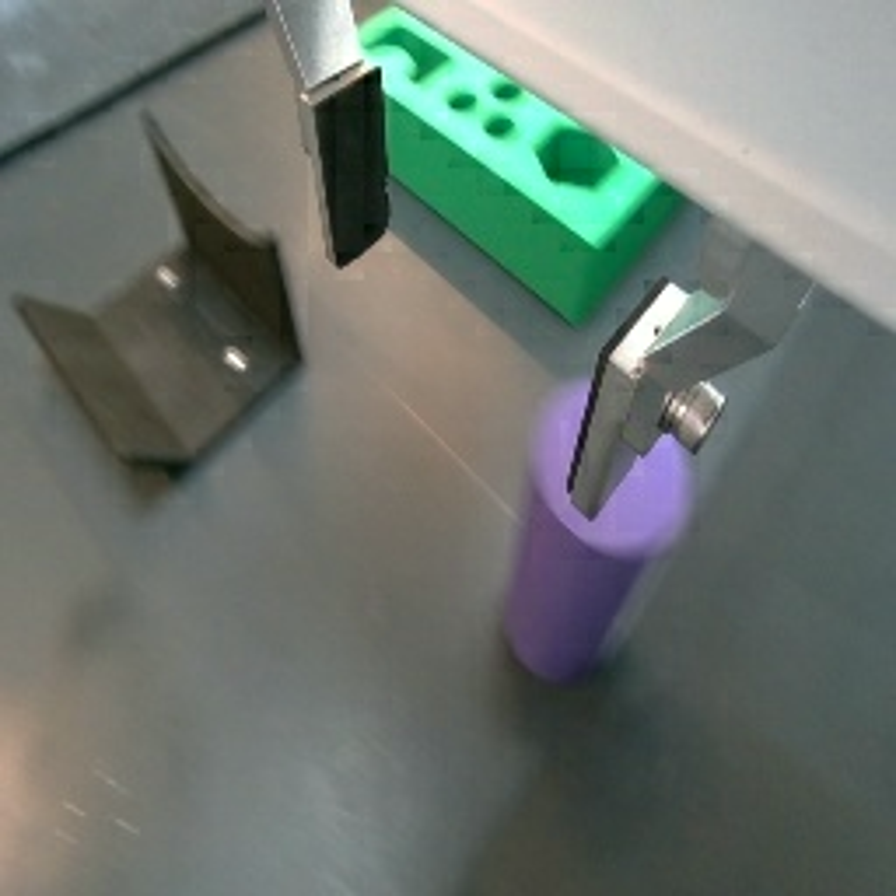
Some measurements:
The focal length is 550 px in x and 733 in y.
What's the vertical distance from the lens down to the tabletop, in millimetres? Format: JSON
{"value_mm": 251}

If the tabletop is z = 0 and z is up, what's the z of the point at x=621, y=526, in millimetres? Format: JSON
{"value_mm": 101}

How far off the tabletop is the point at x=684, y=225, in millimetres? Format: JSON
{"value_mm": 0}

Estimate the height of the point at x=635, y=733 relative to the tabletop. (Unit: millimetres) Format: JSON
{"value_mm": 33}

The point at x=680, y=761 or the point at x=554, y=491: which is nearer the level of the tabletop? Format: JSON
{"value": "point at x=680, y=761"}

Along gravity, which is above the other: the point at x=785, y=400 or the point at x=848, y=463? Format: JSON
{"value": "point at x=848, y=463"}

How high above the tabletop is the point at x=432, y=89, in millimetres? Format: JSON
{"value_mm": 50}

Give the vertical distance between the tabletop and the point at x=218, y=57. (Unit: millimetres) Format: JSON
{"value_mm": 0}

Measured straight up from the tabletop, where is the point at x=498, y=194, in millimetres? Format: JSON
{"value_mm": 39}

